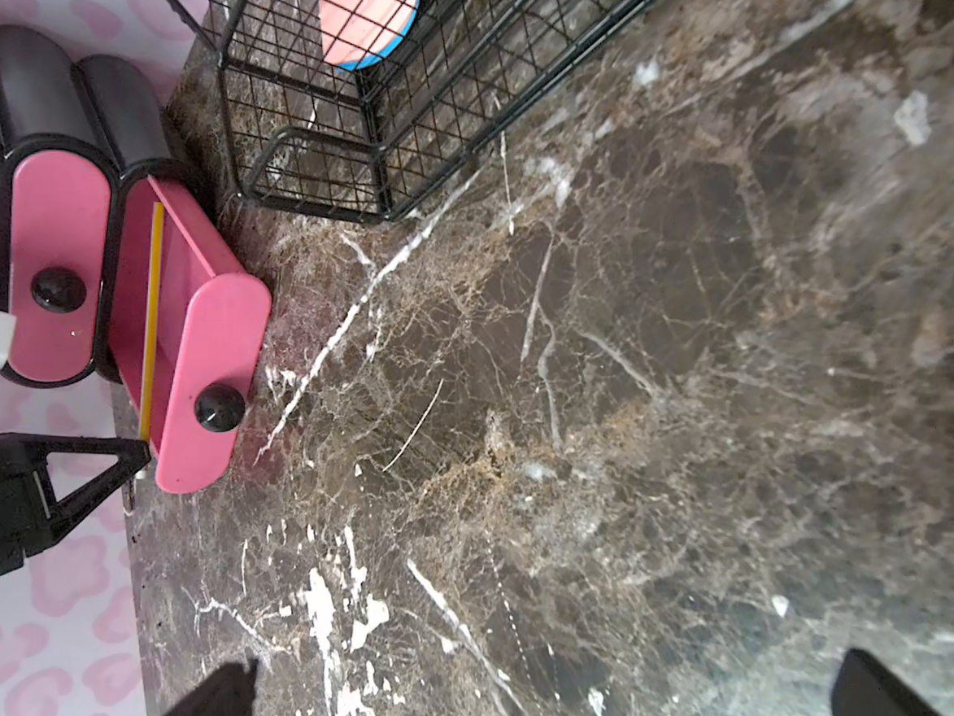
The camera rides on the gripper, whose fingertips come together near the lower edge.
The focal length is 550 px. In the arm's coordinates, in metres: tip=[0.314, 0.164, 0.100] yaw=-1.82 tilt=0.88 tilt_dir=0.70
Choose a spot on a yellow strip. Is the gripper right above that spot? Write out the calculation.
Yellow strip: at (154, 281)
Spot straight below the gripper: (747, 575)
Error right in the picture ≈ -0.427 m
Error up in the picture ≈ 0.121 m
Picture right, in the arm's axes = (cos(yaw), sin(yaw)) = (cos(-1.82), sin(-1.82)) = (-0.247, -0.969)
Picture up, in the arm's axes = (-sin(yaw), cos(yaw)) = (0.969, -0.247)
Move = error right * picture right + error up * picture up = -0.427 * (-0.247, -0.969) + 0.121 * (0.969, -0.247) = (0.223, 0.384) m
Target = tip + move = (0.314, 0.164) + (0.223, 0.384) = (0.537, 0.548) m
Distance to move = sqrt(0.223^2 + 0.384^2) = 0.444 m
Lined up (within 0.02 m)? 0.444 >= 0.02, so no
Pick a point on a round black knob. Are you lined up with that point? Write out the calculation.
Round black knob: at (219, 403)
Spot straight below the gripper: (747, 575)
Error right in the picture ≈ -0.332 m
Error up in the picture ≈ 0.037 m
Picture right, in the arm's axes = (cos(yaw), sin(yaw)) = (cos(-1.82), sin(-1.82)) = (-0.247, -0.969)
Picture up, in the arm's axes = (-sin(yaw), cos(yaw)) = (0.969, -0.247)
Move = error right * picture right + error up * picture up = -0.332 * (-0.247, -0.969) + 0.037 * (0.969, -0.247) = (0.118, 0.313) m
Target = tip + move = (0.314, 0.164) + (0.118, 0.313) = (0.432, 0.477) m
Distance to move = sqrt(0.118^2 + 0.313^2) = 0.335 m
Lined up (within 0.02 m)? 0.335 >= 0.02, so no
